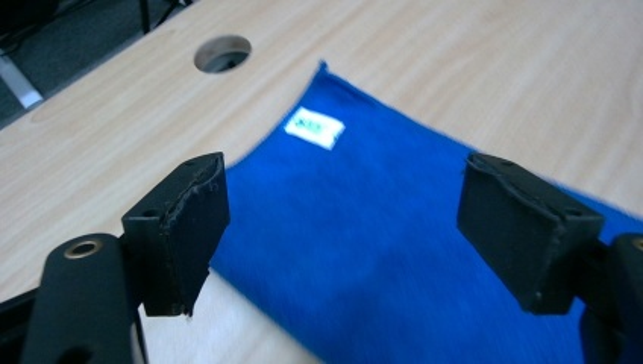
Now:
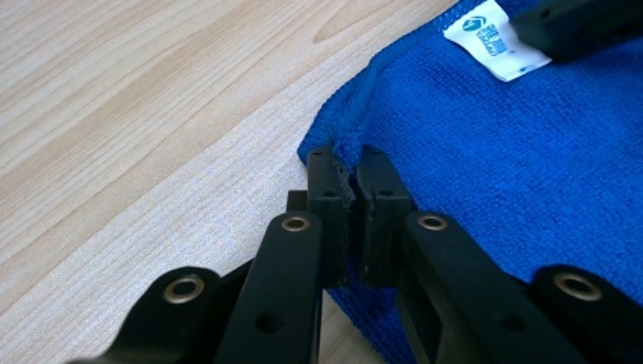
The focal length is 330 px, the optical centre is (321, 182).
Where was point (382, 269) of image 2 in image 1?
on the gripper
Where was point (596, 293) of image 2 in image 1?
on the gripper
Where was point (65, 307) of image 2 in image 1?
out of view
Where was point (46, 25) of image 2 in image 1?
out of view
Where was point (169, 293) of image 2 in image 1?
on the gripper
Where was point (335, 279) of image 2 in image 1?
on the gripper
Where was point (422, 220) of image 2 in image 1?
on the gripper
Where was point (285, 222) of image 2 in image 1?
on the gripper
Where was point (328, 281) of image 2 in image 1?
on the gripper
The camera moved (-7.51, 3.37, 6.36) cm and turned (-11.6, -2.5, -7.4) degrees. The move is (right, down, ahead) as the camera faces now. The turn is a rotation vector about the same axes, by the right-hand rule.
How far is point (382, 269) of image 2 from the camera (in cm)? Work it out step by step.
In image 1: it moves with the camera, so can't triangulate
Estimated depth ≈ 8.1 cm
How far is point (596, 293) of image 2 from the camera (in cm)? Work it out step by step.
In image 1: it moves with the camera, so can't triangulate
Estimated depth ≈ 5.7 cm
